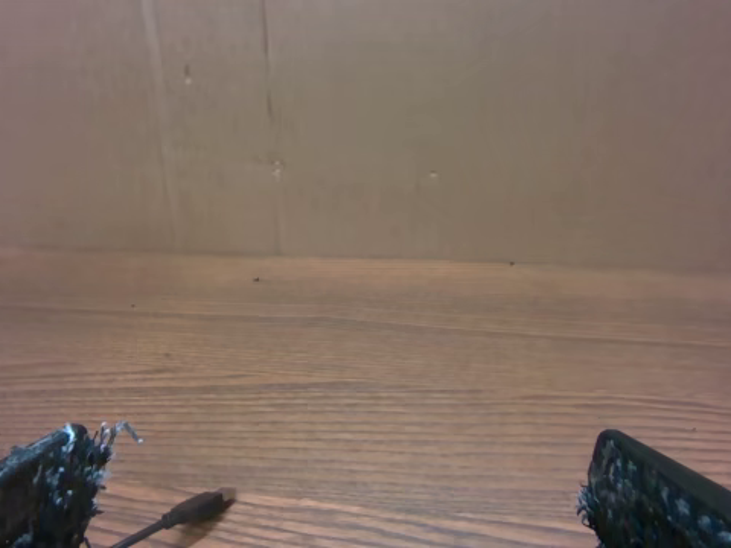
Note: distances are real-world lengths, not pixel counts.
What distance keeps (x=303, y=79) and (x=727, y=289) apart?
0.529m

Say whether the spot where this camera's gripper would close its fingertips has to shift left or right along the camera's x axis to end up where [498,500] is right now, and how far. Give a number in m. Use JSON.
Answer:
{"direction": "right", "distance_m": 0.084}

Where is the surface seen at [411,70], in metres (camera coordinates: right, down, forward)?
(0.052, -0.227, 0.552)

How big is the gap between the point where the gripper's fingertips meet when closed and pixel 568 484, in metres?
0.275

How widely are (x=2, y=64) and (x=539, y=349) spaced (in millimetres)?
704

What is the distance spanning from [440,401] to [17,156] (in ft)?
2.080

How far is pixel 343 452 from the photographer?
0.341 metres

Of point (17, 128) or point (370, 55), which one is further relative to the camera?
point (17, 128)

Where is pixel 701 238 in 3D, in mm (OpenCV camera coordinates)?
(398, -42, 591)

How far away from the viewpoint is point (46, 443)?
0.079 metres

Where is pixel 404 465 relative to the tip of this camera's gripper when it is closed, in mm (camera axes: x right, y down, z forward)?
(29, 93, 236)

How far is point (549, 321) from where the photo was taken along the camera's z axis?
1.623 feet

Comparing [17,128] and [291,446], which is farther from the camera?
[17,128]

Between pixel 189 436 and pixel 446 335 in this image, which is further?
pixel 446 335

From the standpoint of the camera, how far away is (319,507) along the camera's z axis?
0.300 metres

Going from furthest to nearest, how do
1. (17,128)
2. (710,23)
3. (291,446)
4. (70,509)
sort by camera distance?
(17,128), (710,23), (291,446), (70,509)

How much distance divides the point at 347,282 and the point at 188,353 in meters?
0.202

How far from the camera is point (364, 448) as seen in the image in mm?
344

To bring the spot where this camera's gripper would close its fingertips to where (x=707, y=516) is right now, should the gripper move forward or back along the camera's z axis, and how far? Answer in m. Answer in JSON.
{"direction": "back", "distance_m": 0.028}

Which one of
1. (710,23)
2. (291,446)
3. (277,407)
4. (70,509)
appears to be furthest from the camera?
(710,23)

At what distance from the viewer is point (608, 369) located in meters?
0.424

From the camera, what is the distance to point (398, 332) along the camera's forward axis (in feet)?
1.573

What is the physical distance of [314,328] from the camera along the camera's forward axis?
489mm

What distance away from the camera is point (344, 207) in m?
0.623

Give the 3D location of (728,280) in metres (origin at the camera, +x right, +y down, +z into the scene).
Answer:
(0.415, 0.008, 0.572)

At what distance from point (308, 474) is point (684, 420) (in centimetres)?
27.6

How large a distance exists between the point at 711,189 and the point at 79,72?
0.758 m
